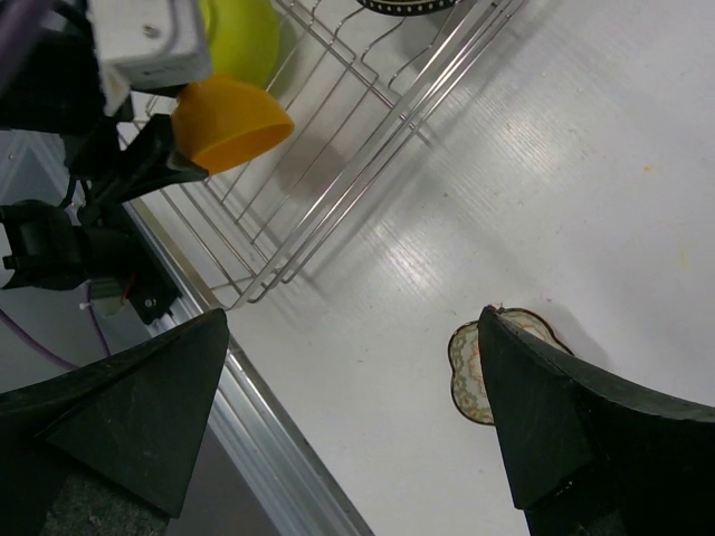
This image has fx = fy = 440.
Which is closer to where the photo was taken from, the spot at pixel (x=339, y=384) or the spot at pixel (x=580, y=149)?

the spot at pixel (x=580, y=149)

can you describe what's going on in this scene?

a robot's dark gripper fingers reach in over a white tabletop, with a patterned, wavy-edged dish partly hidden behind one of them. at the upper left, another robot gripper is by a metal wire rack with an orange cup or bowl at its tip. there's also a yellow-green round item at the rack and part of a dark, dotted-rim item at the top edge.

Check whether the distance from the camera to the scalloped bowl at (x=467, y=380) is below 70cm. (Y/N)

Y

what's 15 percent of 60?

it's 9

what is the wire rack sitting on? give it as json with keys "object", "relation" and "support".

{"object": "wire rack", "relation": "on", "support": "white tabletop"}

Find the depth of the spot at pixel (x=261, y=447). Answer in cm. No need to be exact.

49cm

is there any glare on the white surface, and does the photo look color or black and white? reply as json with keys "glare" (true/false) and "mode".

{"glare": true, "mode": "color"}

